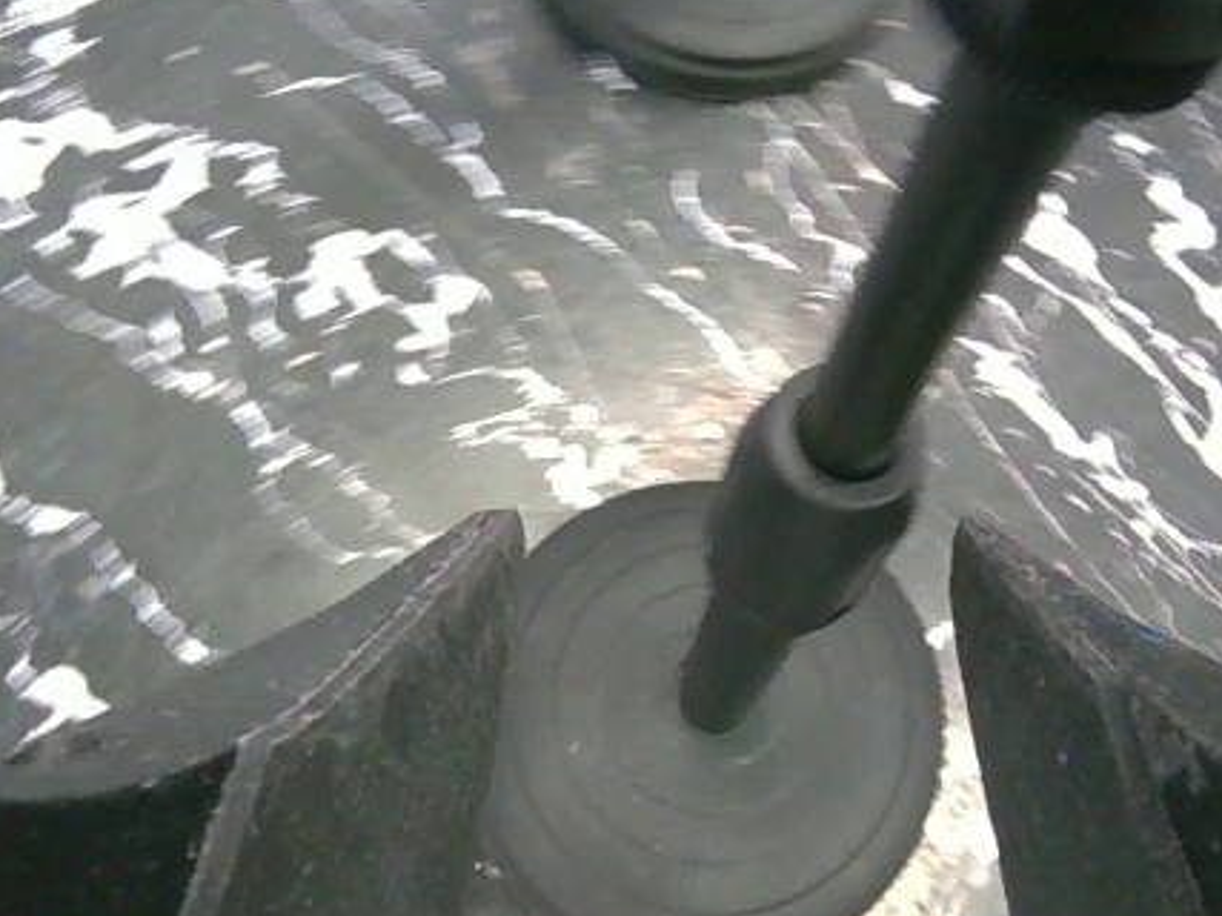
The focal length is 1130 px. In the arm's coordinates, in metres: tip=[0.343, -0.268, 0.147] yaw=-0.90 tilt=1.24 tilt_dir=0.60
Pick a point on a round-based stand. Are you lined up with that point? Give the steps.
Round-based stand: pixel (716, 4)
Going straight down, the gripper lands at: (629, 669)
Gap right in the image ≈ 0.014 m
Gap up in the image ≈ 0.179 m
Image right, in the arm's axes = (cos(yaw), sin(yaw)) = (cos(-0.90), sin(-0.90)) = (0.622, -0.783)
Image up, in the arm's axes = (-sin(yaw), cos(yaw)) = (0.783, 0.622)
Move = gap right * image right + gap up * image up = 0.014 * (0.622, -0.783) + 0.179 * (0.783, 0.622) = (0.149, 0.100) m
Goal = tip + move = (0.343, -0.268) + (0.149, 0.100) = (0.492, -0.168) m
Distance to move = sqrt(0.149^2 + 0.100^2) = 0.179 m
Lined up (within 0.02 m)? 0.179 >= 0.02, so no
